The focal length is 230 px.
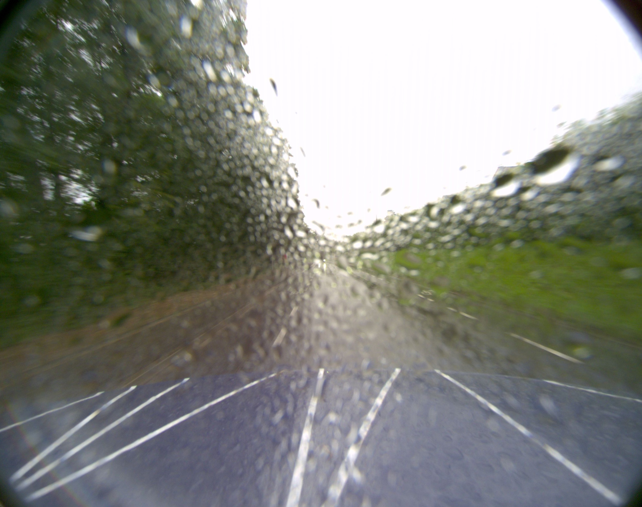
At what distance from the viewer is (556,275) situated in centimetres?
605

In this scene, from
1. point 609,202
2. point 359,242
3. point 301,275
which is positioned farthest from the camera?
point 359,242

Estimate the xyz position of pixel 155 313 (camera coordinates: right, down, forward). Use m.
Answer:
(-4.55, 1.56, 6.13)

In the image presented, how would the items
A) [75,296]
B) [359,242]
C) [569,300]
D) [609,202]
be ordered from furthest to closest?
[359,242] → [609,202] → [569,300] → [75,296]

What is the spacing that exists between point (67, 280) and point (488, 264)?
12289 millimetres

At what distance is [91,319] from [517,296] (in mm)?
10022

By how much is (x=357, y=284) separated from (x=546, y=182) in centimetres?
823

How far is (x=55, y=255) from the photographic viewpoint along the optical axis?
4.65 metres

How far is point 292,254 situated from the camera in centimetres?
5185

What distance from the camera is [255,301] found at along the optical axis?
797 cm

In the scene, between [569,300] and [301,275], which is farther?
[301,275]

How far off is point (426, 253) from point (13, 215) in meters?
17.4

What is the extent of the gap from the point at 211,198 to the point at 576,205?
11593mm

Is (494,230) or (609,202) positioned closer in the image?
(609,202)

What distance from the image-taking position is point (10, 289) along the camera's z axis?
3925mm

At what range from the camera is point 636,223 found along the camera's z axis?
5726 millimetres

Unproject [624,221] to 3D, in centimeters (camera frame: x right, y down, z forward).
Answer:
(825, -95, 615)

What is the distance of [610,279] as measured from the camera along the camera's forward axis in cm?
493

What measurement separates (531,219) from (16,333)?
47.8ft

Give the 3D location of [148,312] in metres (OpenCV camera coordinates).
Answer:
(-4.71, 1.54, 6.13)

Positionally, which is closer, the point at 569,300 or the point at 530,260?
the point at 569,300

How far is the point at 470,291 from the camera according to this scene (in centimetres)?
748

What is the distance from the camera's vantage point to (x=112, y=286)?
490 centimetres
